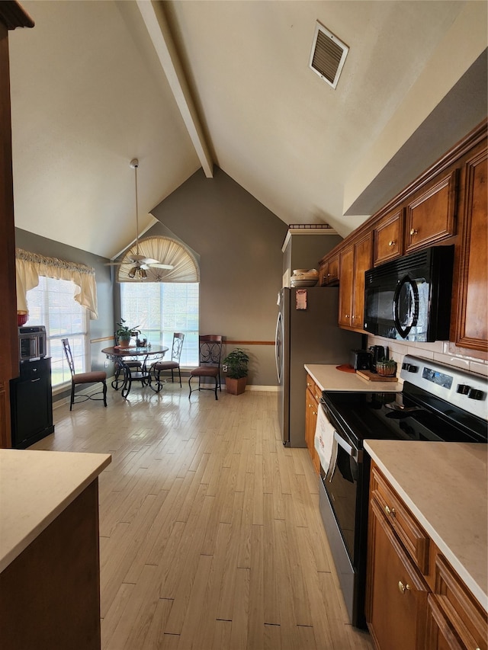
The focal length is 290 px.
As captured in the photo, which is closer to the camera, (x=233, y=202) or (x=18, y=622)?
(x=18, y=622)

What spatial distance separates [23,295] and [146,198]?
7.98 feet

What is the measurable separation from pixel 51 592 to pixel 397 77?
258 centimetres

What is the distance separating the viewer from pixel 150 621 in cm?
136

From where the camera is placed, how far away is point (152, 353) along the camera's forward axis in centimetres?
452

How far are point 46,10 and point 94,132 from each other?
1.14 meters

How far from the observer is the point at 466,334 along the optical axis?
1.12 m

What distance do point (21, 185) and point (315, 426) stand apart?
12.5ft

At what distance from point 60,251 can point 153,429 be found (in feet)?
9.79

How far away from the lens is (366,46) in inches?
58.7

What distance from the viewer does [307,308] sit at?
3016 mm

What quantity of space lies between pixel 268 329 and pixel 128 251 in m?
3.23

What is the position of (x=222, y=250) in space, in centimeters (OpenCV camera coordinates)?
(-40, -137, 525)

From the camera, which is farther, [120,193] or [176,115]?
[120,193]

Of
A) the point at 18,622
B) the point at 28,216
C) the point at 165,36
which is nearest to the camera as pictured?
the point at 18,622

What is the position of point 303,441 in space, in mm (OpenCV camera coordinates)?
(648, 1264, 3107)

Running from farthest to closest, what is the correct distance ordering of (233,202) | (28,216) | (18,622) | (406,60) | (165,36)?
(233,202)
(28,216)
(165,36)
(406,60)
(18,622)

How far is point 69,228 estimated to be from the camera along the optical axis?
4.15 metres

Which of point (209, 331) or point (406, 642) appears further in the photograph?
point (209, 331)

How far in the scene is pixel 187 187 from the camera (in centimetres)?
511

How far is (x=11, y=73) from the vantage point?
7.27 feet

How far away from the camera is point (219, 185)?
16.6 feet

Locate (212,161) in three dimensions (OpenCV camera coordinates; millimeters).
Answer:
(-535, -2770, 4848)
